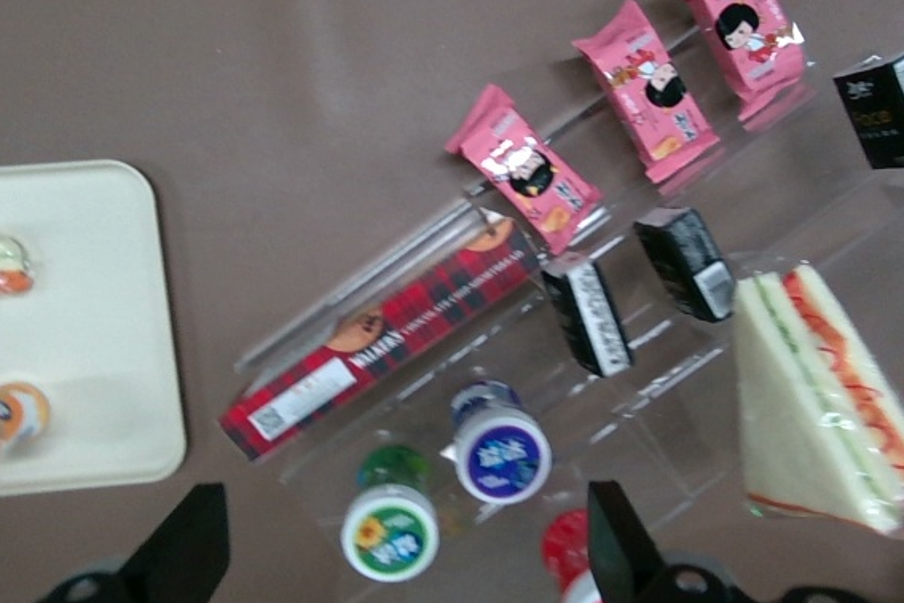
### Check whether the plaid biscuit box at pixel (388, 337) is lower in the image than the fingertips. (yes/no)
No.

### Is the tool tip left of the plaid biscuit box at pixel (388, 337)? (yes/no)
no

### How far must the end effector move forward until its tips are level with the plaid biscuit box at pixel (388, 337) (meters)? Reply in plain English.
Depth-wise, along the approach, the plaid biscuit box at pixel (388, 337) lies in front of the fingers by 0.251 m.

